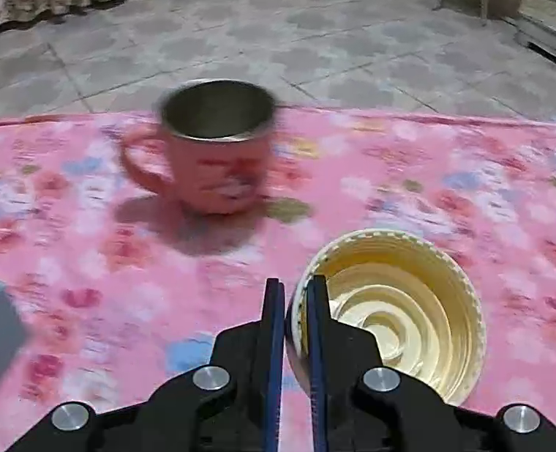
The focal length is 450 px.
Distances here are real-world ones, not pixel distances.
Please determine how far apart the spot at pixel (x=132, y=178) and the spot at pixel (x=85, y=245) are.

About 2.1 in.

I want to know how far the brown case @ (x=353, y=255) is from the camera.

Not in this picture.

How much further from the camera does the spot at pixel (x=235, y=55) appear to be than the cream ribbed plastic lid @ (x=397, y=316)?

About 56.0 in.

